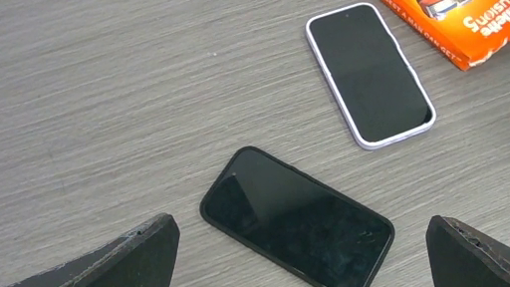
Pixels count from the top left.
How far away from the fingertips is the blk phone at <324, 236>?

about 7.8 in

Tell me if the orange Gillette box at <464, 7> is further right than the fingers. (Y/N)

Y

How much approach distance remains between the fingertips and the orange Gillette box at <464, 7>?

about 12.2 in

